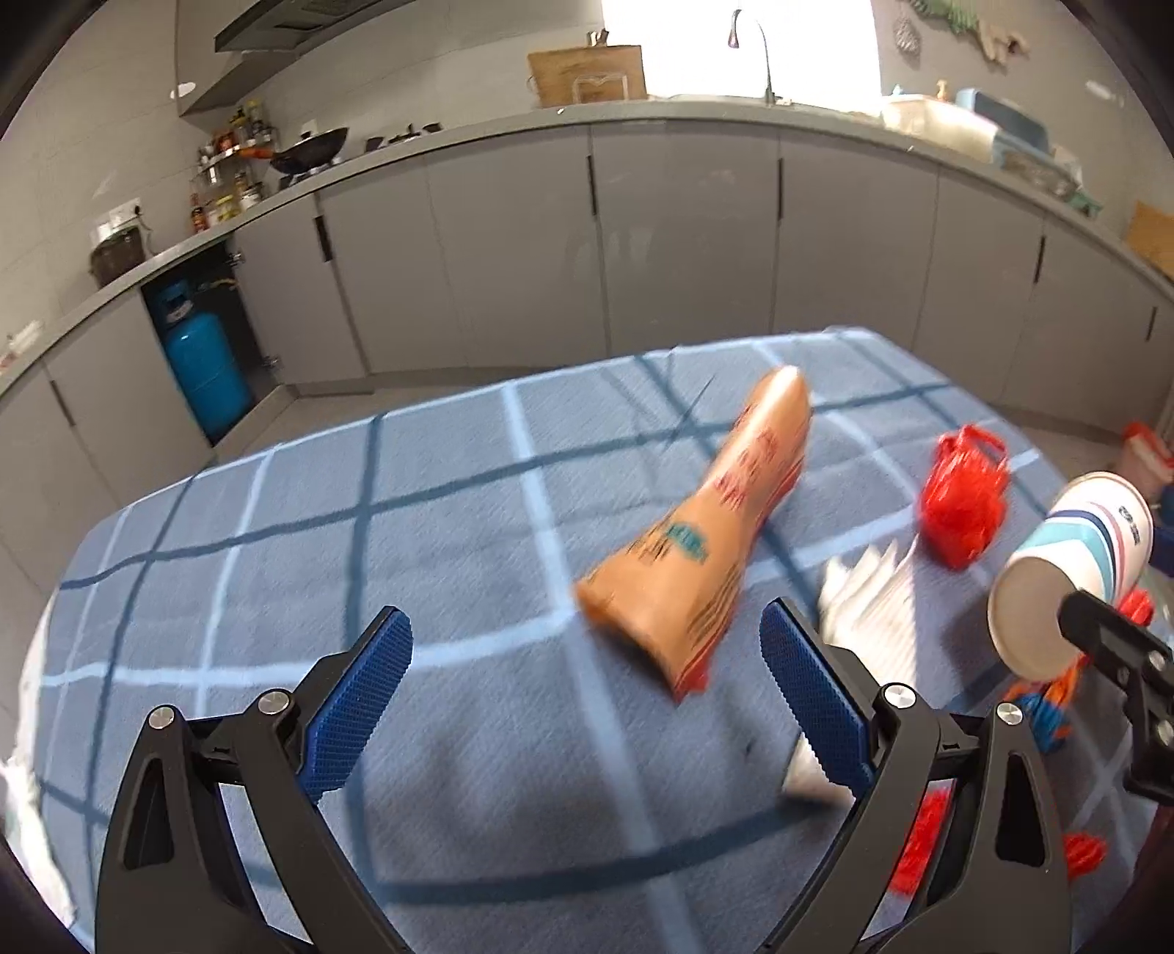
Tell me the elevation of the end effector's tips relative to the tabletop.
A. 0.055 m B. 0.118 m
A. 0.055 m
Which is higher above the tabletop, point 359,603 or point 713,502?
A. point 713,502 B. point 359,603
A. point 713,502
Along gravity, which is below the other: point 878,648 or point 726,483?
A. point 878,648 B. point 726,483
A. point 878,648
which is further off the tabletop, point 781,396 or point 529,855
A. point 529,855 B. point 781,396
B. point 781,396
